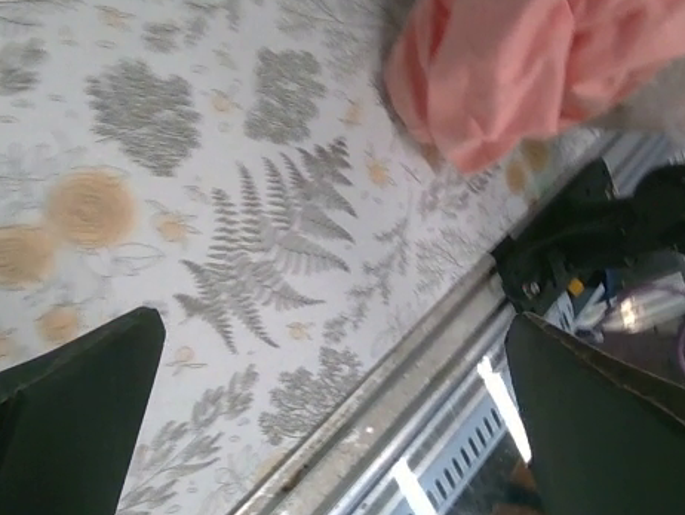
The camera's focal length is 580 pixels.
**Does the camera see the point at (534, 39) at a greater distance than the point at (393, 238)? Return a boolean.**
False

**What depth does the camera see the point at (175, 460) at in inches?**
12 inches from the camera.

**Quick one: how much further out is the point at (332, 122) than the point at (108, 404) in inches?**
Around 10 inches, I think.

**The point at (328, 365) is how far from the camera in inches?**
The point at (328, 365) sits about 15 inches away.

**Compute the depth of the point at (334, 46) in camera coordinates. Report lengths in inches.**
About 15 inches.

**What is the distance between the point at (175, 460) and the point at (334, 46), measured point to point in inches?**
The distance is about 11 inches.

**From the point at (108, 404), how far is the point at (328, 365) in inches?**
Estimated: 10 inches.

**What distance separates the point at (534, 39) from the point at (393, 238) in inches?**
About 6 inches apart.

